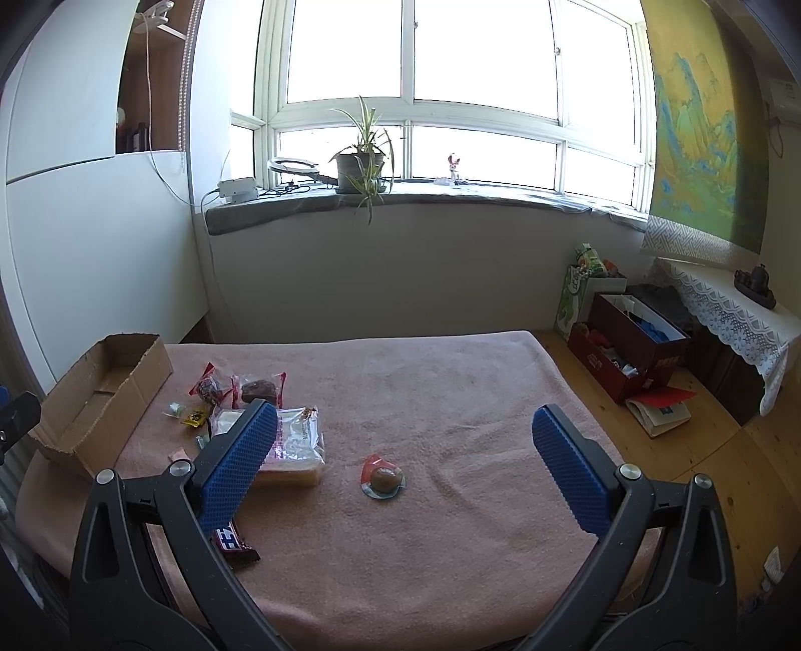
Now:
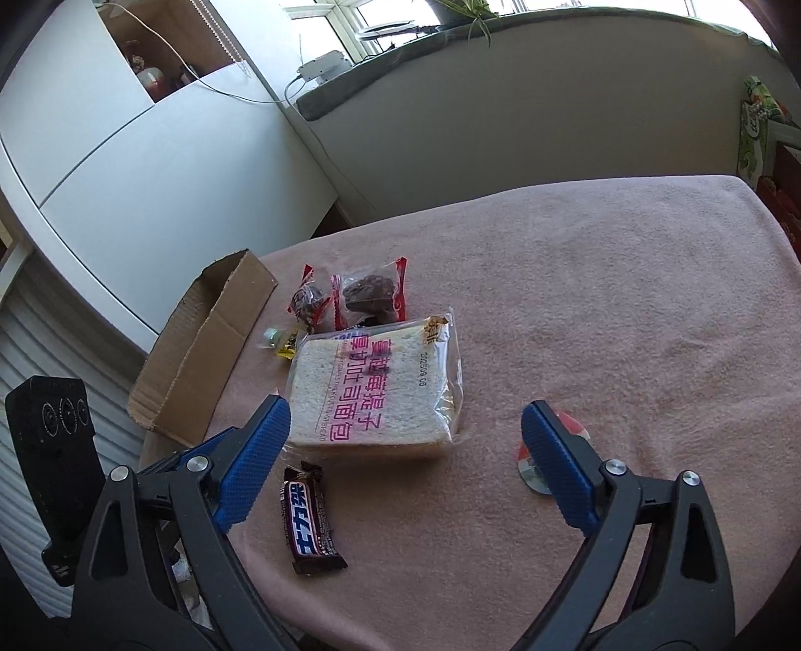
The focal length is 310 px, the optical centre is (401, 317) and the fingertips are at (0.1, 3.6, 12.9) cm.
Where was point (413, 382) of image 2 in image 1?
[299, 437]
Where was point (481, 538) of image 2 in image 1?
[347, 526]
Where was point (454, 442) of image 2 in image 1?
[321, 476]
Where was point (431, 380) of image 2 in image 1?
[310, 437]
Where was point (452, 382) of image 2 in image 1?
[320, 443]
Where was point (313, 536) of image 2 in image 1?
[235, 535]
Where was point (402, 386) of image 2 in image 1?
[292, 439]
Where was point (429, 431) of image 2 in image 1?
[311, 463]
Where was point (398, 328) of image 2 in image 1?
[284, 412]
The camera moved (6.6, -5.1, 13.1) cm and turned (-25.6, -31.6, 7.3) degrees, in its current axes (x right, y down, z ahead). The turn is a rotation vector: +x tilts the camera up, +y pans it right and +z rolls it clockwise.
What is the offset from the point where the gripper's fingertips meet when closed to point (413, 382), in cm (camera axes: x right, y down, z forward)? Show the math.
Same point in image 1: (299, 437)
Lens distortion: too large to triangulate
Depth: about 16.5 cm
Right of the camera = (x - centre x) * depth / focal length = (413 - 401) * 16.5 / 310 = 0.6 cm
Down from the camera = (y - centre y) * depth / focal length = (382 - 317) * 16.5 / 310 = 3.5 cm
Offset = (right, down, depth) - fingertips = (0.6, 3.5, 16.5) - (0.1, 3.6, 12.9) = (0.5, -0.1, 3.6) cm
Between the fingers? no
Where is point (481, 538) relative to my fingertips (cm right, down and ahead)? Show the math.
Same point in image 1: (347, 526)
Lens distortion: large, but it has little effect on this depth
Corrected for the turn = (347, 526) rotated by (25.6, 31.6, -7.3) degrees = (538, 362)
Disparity in y = 362 - 538 = -176 px
Pixels from centre = 362 - 317 = 45 px
Depth = (focal length * move down - pixels from centre * move ahead) / disparity = (310 * (-5.1) - 45 * 13.1) / (-176) = (-1581 - 589.5) / (-176) = -2170.5 / (-176) = 12.3 cm
Right of the camera: about 4.0 cm
Down from the camera: about 11.1 cm
Offset = (right, down, depth) - fingertips = (4.0, 11.1, 12.3) - (0.1, 3.6, 12.9) = (3.9, 7.5, -0.6) cm
Between the fingers? no
